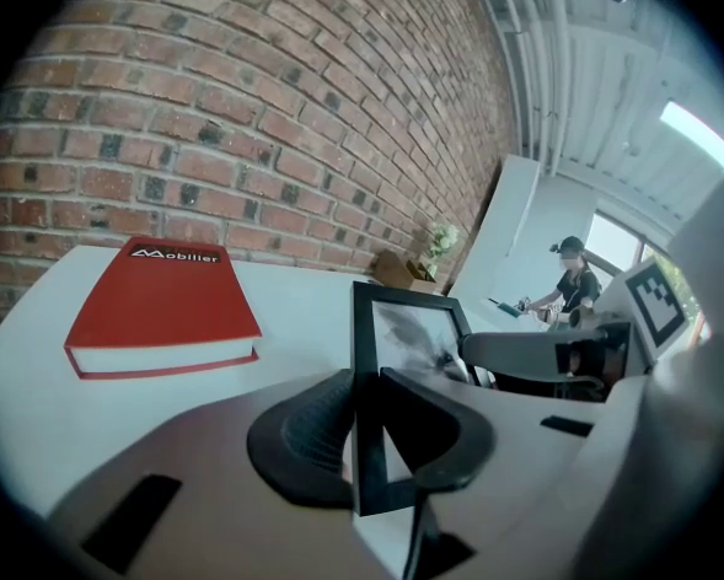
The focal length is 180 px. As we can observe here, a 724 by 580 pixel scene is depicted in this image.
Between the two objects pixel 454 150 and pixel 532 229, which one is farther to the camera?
pixel 532 229

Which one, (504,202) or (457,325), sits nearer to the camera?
(457,325)

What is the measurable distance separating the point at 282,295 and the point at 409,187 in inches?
22.13

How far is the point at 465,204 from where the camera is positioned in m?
0.97

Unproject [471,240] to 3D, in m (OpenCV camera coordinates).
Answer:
(0.868, -0.392, 1.310)

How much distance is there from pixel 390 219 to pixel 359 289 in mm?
535

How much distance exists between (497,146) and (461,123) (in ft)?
2.32

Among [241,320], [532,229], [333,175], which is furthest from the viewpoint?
[532,229]

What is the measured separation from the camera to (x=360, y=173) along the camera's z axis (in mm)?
442

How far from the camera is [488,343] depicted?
113 mm

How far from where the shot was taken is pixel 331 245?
0.50 metres

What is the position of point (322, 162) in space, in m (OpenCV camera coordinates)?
(-0.090, -0.287, 0.364)

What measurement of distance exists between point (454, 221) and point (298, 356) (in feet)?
3.58

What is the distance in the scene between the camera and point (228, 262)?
9.75 inches

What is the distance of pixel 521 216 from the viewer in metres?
0.99

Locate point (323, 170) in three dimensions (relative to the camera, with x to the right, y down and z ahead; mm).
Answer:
(-89, -275, 376)

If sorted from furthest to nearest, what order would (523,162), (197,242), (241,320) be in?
1. (523,162)
2. (197,242)
3. (241,320)

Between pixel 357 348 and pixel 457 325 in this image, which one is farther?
pixel 457 325

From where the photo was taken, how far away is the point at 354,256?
22.86 inches

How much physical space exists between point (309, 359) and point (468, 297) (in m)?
1.36

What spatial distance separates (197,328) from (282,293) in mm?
188

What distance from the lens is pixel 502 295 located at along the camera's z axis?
2001 mm

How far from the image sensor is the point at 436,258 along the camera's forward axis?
784 mm
